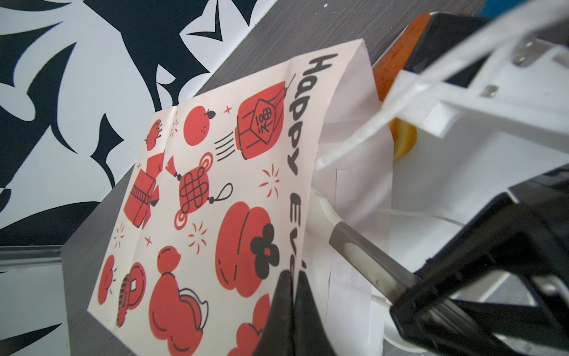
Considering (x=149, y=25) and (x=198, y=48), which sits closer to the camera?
(x=149, y=25)

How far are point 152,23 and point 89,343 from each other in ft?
1.683

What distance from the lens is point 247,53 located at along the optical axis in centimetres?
38.3

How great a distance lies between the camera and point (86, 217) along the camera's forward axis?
466 millimetres

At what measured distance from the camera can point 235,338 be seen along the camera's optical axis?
10.9 cm

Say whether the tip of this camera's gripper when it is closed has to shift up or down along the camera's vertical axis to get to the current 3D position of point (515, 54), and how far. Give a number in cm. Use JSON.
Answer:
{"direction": "up", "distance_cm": 8.7}

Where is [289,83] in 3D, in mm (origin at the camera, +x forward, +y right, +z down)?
(129, -1, -52)

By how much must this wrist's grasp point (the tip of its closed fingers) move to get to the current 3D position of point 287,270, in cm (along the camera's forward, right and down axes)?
(-0.4, -0.1, -0.9)

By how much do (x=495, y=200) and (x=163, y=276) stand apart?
8.50 inches

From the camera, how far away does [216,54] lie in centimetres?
41.6

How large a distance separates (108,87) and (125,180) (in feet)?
0.569

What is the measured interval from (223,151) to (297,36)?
27.8 cm

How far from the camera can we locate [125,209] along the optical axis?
22.2 cm

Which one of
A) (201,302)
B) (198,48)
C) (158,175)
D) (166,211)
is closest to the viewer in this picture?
(201,302)

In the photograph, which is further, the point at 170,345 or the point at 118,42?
the point at 118,42

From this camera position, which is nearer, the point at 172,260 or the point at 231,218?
the point at 231,218

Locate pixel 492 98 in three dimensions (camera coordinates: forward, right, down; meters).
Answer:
(0.072, 0.073, -0.024)

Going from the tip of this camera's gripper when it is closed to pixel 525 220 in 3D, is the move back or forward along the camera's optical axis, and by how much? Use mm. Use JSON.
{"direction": "back", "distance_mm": 25}

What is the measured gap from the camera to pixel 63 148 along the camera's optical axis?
36.1 cm

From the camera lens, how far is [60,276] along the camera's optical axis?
1.496 feet

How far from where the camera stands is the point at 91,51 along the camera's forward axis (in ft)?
1.011

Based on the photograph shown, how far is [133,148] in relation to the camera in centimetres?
43.3

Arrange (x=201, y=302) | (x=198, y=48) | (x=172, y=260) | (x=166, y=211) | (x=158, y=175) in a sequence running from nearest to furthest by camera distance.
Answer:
1. (x=201, y=302)
2. (x=172, y=260)
3. (x=166, y=211)
4. (x=158, y=175)
5. (x=198, y=48)

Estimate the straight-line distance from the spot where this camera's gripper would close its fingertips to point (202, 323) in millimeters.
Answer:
75

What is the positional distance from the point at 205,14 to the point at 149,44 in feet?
0.363

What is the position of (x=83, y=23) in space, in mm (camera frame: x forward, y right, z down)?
(286, -303, -198)

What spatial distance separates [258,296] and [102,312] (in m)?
0.192
